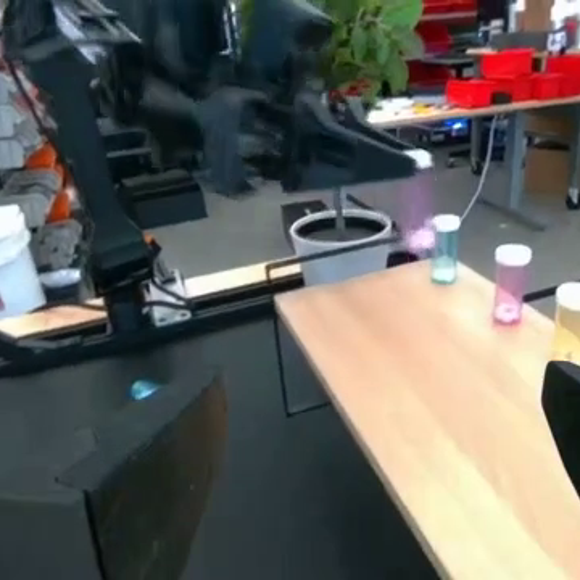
**Question:** If the teal bottle at (443, 250) should be pushed toward the yellow bottle at (574, 316), do the fingers go on its right or left side in the camera image?
[a] left [b] right
**Answer:** [a]

**Question:** If the yellow bottle at (574, 316) were slid left in the camera's view with the gripper held still, would the two get closer?
[a] yes [b] no
**Answer:** [a]

**Question:** If the wrist turned the camera toward the teal bottle at (443, 250), would it be turning right or left?
[a] right [b] left
**Answer:** [a]

